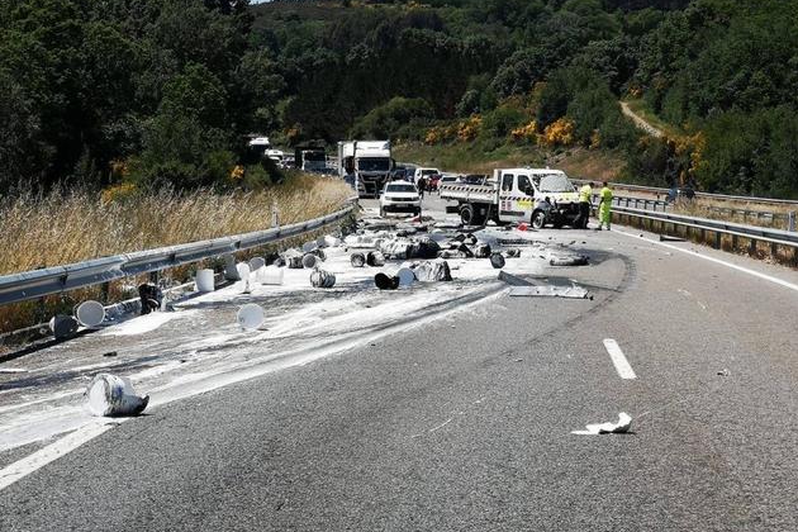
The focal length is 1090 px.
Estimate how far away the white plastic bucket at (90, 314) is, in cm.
1129.7
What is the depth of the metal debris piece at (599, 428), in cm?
682.0
